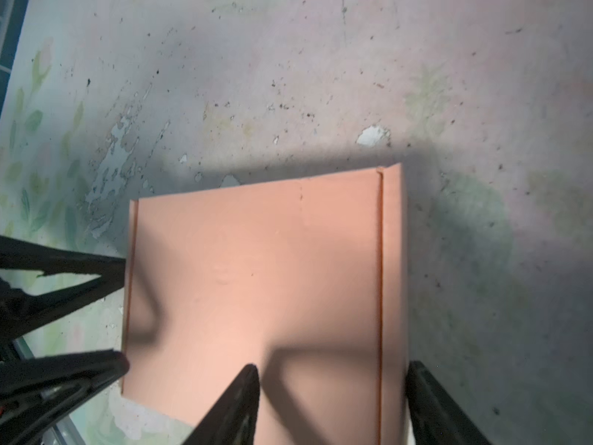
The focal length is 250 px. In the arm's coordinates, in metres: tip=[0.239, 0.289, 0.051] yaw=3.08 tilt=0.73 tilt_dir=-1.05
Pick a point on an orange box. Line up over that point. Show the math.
Orange box: at (267, 272)
Spot straight below the gripper: (325, 376)
Error right in the picture: about -0.022 m
Error up in the picture: about 0.037 m
Picture right, in the arm's axes = (cos(yaw), sin(yaw)) = (cos(3.08), sin(3.08)) = (-0.998, 0.062)
Picture up, in the arm's axes = (-sin(yaw), cos(yaw)) = (-0.062, -0.998)
Move = error right * picture right + error up * picture up = -0.022 * (-0.998, 0.062) + 0.037 * (-0.062, -0.998) = (0.020, -0.038) m
New position = tip + move = (0.239, 0.289) + (0.020, -0.038) = (0.259, 0.251) m
Distance to move = sqrt(0.020^2 + (-0.038)^2) = 0.043 m
Lined up to begin with (within 0.02 m)? 0.043 >= 0.02, so no
